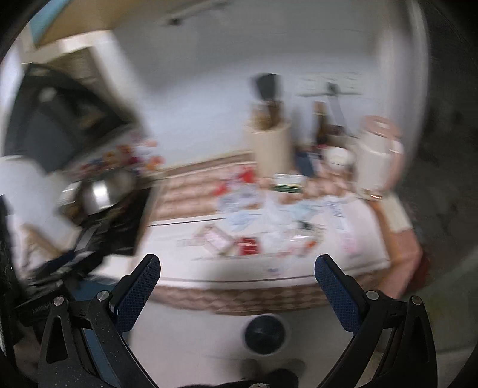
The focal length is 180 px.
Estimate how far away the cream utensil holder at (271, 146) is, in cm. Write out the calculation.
Physical span ≈ 14.7 cm
Edges: (252, 150), (292, 148)
Span in the image = √((292 - 252)² + (150 - 148)²) = 40 px
Depth = focal length · physical span / span in the image = 180 · 14.7 / 40 = 66.2 cm
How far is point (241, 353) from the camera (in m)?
0.905
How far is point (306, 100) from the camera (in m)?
0.611
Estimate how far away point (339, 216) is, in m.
0.520
